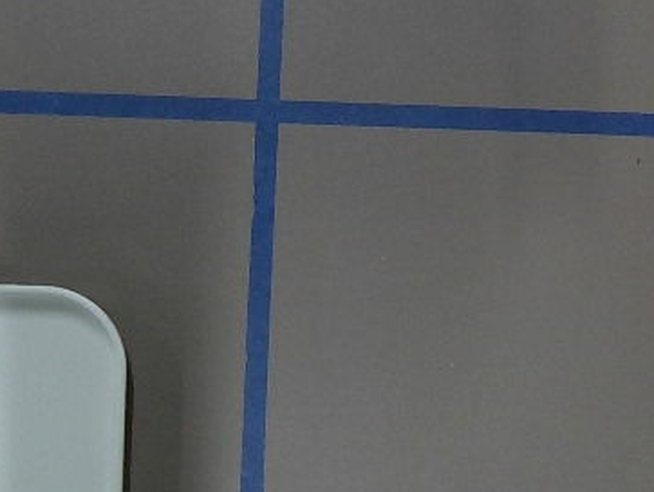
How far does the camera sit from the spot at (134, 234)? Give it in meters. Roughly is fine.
The spot at (134, 234) sits about 0.37 meters away.
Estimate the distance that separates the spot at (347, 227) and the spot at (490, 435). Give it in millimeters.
Around 112 millimeters, point to point.
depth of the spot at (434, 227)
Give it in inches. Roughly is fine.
Approximately 15 inches.
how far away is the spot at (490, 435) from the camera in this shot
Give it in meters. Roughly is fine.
It's roughly 0.37 meters from the lens.
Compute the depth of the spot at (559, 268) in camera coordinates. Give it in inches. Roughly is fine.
I'd say 15 inches.
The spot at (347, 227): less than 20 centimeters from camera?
No.
